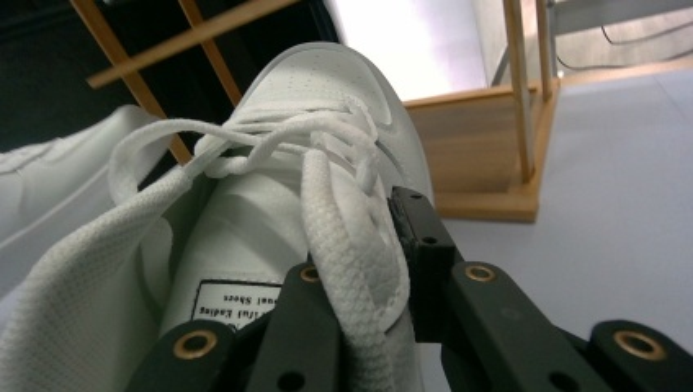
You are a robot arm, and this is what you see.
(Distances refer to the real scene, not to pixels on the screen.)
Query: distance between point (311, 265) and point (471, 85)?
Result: roughly 196.1 cm
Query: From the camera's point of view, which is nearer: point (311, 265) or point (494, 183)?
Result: Point (311, 265).
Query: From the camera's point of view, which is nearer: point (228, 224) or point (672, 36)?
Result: Point (228, 224) is the nearer one.
